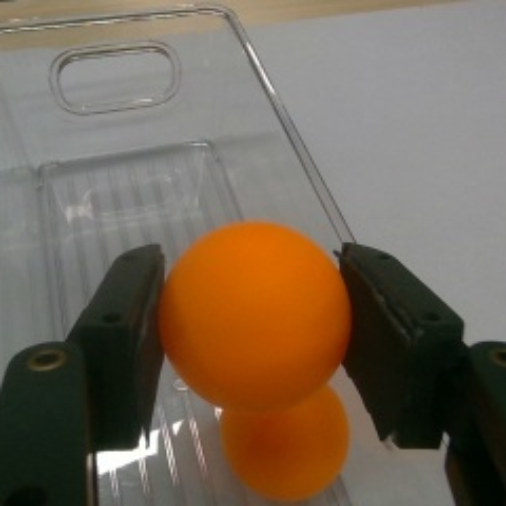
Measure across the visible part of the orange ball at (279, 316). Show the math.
True size ~ 3.5 cm
Edge pixels: (159, 316), (348, 316)
Size in the image = 348 - 159 = 189 px
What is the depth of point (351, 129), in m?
0.259
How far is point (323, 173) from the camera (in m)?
0.240
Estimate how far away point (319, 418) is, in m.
0.120
